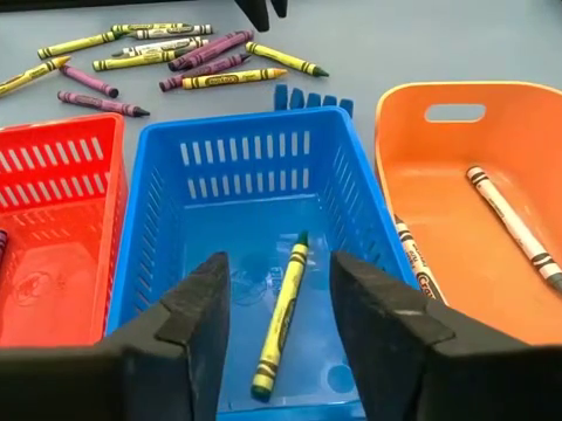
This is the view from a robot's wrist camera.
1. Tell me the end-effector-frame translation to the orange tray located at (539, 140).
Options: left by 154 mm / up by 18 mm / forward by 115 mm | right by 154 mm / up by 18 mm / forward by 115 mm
right by 154 mm / up by 18 mm / forward by 115 mm
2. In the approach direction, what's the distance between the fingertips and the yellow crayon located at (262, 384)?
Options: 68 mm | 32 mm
32 mm
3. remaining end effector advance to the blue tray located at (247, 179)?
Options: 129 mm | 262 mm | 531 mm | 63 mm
129 mm
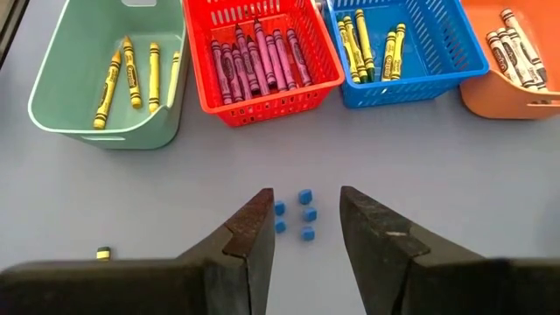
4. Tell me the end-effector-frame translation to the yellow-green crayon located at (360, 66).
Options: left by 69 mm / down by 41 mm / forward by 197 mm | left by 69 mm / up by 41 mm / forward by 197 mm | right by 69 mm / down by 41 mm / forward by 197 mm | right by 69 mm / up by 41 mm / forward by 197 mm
right by 69 mm / up by 41 mm / forward by 197 mm
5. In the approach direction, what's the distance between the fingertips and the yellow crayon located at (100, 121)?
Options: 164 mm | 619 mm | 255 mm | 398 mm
164 mm
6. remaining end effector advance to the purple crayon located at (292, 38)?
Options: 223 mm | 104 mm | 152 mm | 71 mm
223 mm
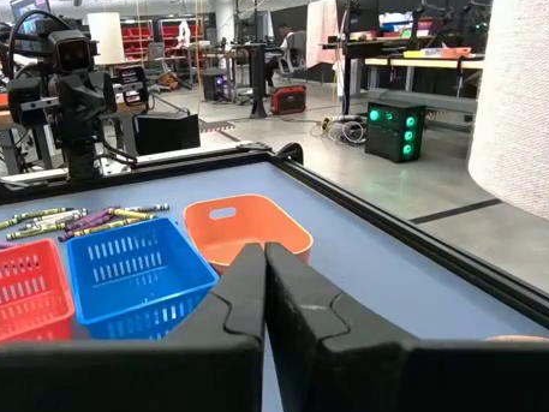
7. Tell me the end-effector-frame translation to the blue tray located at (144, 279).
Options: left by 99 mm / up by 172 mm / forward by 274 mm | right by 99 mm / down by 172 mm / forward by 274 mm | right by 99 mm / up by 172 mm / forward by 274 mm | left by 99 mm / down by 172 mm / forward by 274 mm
left by 99 mm / down by 172 mm / forward by 274 mm
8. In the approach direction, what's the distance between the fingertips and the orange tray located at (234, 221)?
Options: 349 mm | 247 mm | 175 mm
349 mm
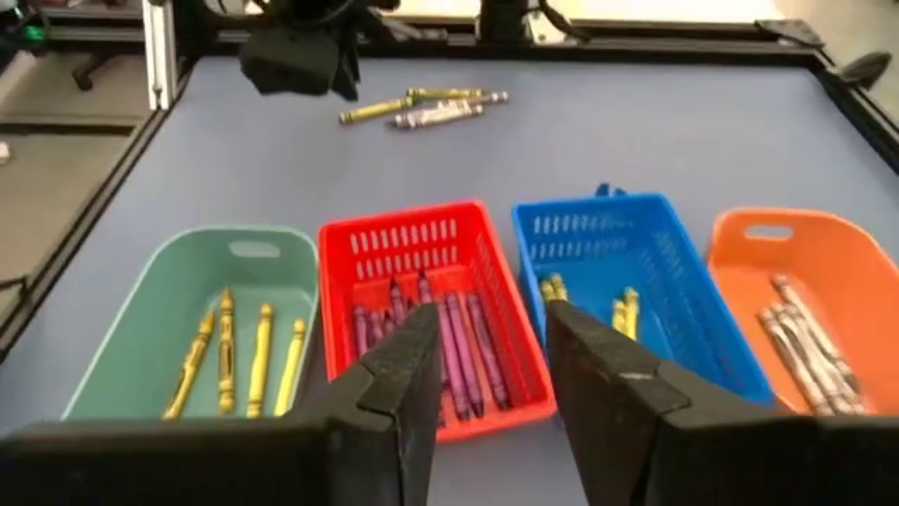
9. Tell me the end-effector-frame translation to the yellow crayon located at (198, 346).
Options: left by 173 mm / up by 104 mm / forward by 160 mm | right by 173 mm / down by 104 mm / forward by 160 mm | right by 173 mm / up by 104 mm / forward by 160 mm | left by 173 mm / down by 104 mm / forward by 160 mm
left by 173 mm / down by 104 mm / forward by 160 mm
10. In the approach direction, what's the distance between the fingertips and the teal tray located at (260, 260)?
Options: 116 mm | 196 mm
196 mm
